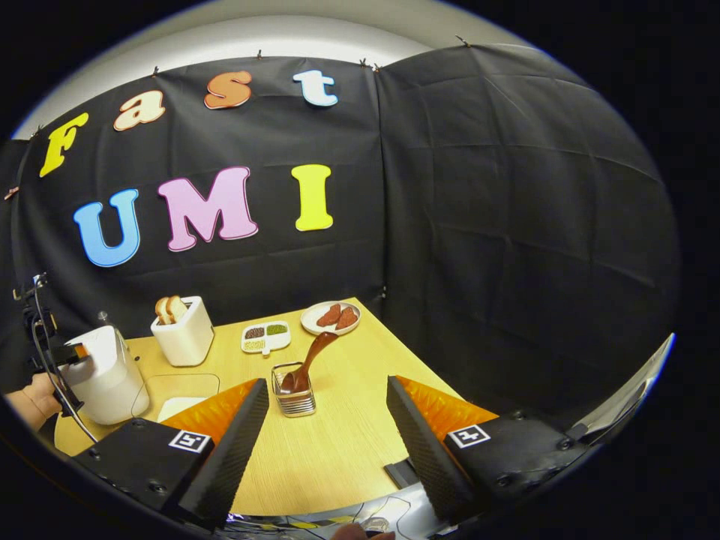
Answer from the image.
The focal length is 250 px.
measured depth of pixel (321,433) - 359 millimeters
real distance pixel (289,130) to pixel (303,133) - 62 millimeters
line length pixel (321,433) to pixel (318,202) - 925 millimeters
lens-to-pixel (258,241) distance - 887 millimeters
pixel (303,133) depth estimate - 865 millimeters
